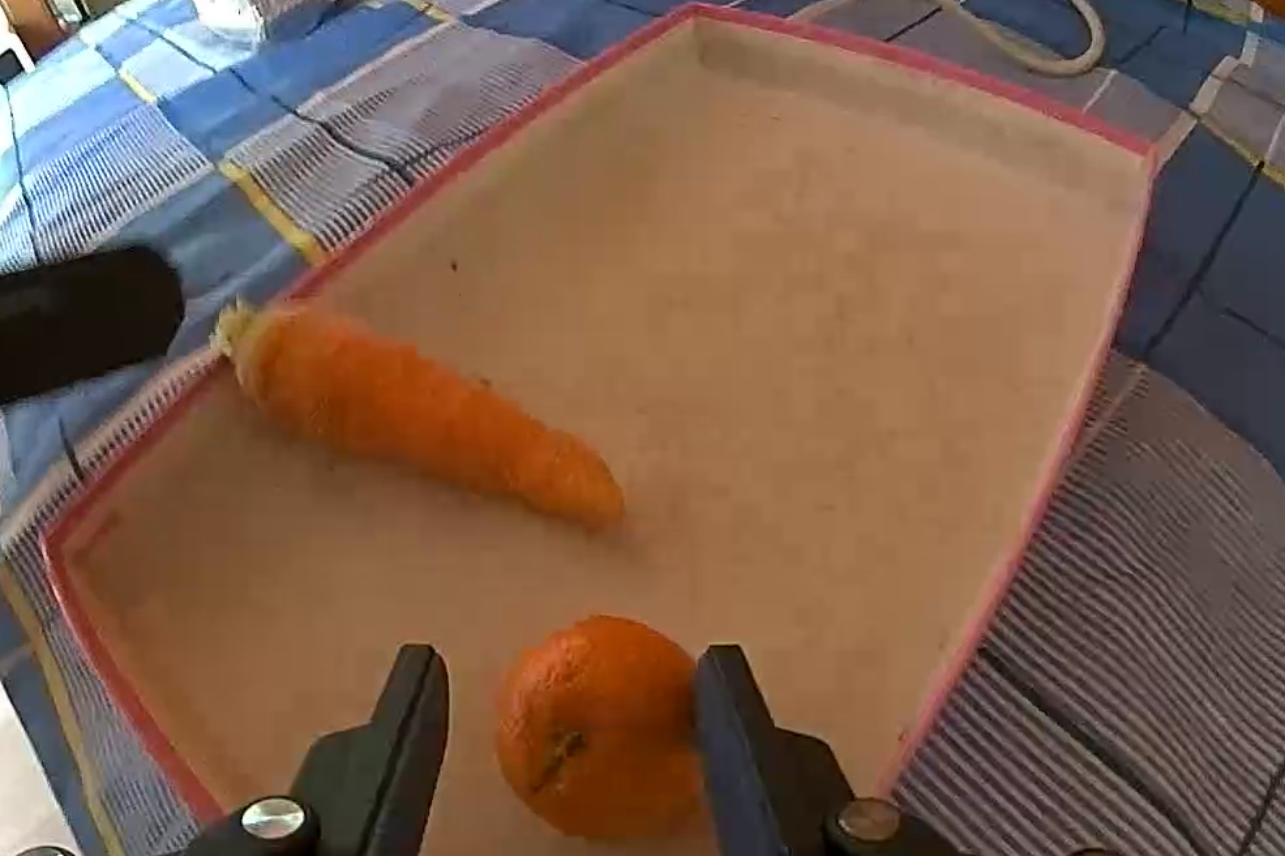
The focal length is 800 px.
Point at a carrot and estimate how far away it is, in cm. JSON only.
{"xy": [334, 381], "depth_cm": 18.4}
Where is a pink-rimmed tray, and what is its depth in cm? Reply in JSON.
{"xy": [819, 281], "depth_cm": 21.9}
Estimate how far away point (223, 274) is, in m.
0.281
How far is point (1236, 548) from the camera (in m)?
0.149
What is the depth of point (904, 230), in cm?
22.5
